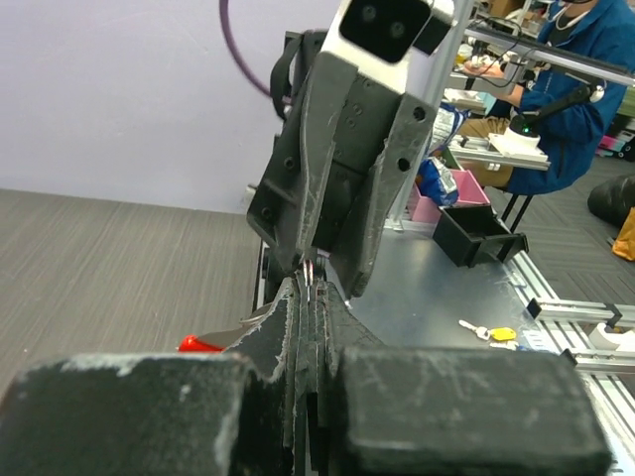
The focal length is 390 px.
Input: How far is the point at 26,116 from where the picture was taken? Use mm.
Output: I'd say 723 mm.
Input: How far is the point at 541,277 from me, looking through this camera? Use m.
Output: Looks like 0.81 m.
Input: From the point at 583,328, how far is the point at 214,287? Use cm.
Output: Straight line: 67 cm.
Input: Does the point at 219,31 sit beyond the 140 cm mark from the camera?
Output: no
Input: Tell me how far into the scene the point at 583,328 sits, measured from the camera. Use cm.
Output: Roughly 71 cm.
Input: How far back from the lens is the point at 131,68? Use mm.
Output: The camera is 686 mm from the point at 131,68.
